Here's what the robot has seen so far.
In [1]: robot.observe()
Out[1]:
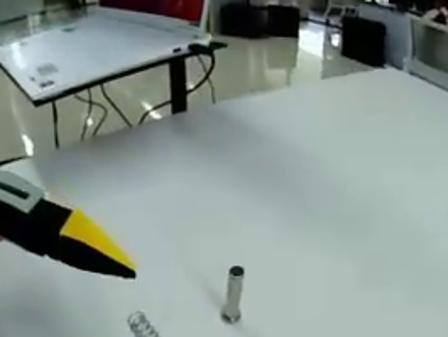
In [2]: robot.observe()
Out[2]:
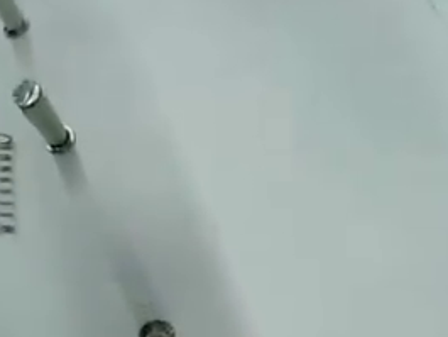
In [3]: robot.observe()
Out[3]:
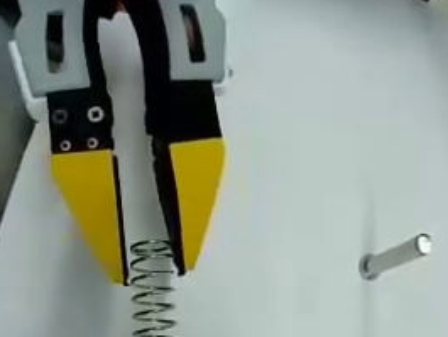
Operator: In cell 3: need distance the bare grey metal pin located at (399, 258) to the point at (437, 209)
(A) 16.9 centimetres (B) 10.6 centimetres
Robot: B
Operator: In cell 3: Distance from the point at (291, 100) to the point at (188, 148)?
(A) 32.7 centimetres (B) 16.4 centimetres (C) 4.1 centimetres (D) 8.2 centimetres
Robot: B
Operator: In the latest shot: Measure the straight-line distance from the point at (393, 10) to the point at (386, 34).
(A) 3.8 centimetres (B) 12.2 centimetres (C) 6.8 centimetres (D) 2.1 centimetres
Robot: C
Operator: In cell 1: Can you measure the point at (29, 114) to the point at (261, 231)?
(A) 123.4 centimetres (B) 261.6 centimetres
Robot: B
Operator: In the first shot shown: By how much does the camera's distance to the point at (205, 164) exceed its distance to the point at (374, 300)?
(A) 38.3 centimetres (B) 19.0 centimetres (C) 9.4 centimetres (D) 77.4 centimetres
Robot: B
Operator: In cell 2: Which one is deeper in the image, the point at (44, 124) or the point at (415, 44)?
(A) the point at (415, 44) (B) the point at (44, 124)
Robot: A
